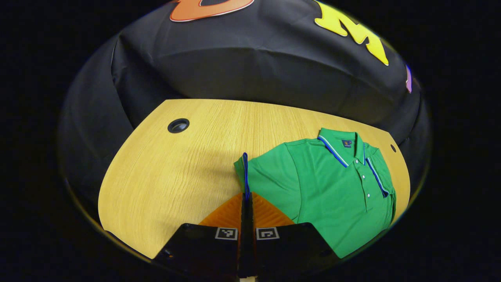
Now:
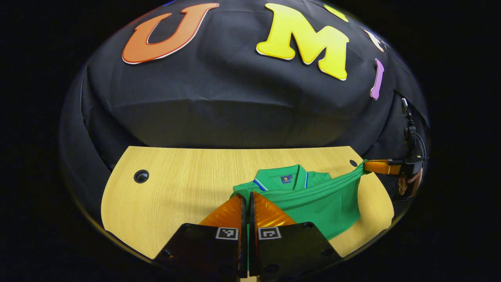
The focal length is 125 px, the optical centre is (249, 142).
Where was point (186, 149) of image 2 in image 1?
[239, 102]
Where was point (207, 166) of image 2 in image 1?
[262, 118]
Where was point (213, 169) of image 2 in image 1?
[270, 121]
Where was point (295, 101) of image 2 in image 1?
[352, 69]
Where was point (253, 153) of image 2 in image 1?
[310, 114]
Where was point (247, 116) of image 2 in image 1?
[308, 73]
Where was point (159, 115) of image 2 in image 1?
[213, 64]
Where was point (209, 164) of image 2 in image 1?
[265, 117]
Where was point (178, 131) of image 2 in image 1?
[233, 81]
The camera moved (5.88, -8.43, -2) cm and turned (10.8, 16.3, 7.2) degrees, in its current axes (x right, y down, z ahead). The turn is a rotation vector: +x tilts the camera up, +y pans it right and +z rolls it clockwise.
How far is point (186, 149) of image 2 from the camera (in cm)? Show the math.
In image 1: (239, 102)
Lens distortion: too large to triangulate
Depth by eye ~ 37.5 cm
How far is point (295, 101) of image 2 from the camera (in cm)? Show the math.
In image 1: (352, 69)
Lens distortion: too large to triangulate
Depth by eye ~ 34.1 cm
